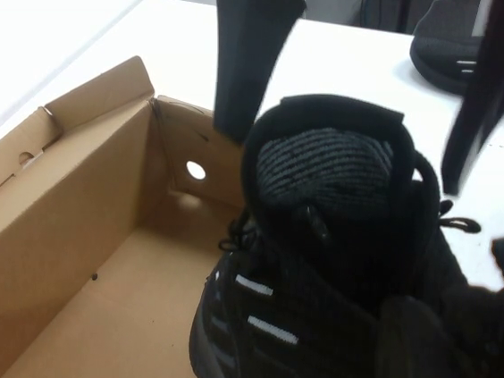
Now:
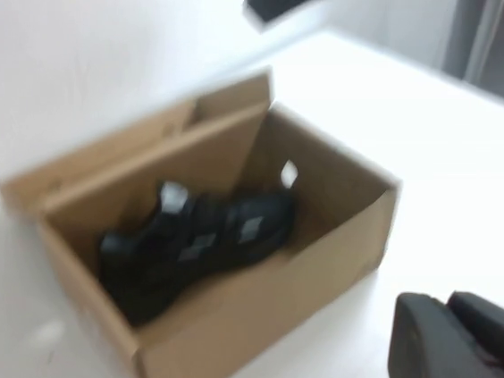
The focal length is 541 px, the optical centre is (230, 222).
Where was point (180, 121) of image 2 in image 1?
[38, 140]
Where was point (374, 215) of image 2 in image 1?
hidden
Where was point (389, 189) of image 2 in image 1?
hidden
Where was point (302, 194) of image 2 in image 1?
[217, 190]
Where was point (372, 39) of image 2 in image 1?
out of view
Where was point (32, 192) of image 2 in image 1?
out of view
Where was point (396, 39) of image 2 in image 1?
out of view
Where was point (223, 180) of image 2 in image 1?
[122, 200]
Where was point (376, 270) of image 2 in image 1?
hidden
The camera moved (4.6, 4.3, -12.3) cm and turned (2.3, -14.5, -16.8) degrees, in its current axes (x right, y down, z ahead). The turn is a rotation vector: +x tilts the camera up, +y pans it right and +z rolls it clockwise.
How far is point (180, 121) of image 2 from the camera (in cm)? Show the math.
In image 1: (38, 140)
Lens distortion: small
Without the rotation = (38, 140) rotated by (-2.3, 14.5, 16.8) degrees = (208, 136)
Disparity in x = 208 - 180 = 28 px
Pixels from centre = 208 - 230 = -22 px
Depth = (focal length * move right - pixels from centre * move ahead) / disparity = (541 * 4.6 - (-22) * (-12.3)) / 28 = (2488.6 - 270.6) / 28 = 2218 / 28 = 79.2 cm
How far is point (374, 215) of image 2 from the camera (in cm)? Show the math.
In image 1: hidden, so can't triangulate
Depth by eye ≈ 55.4 cm
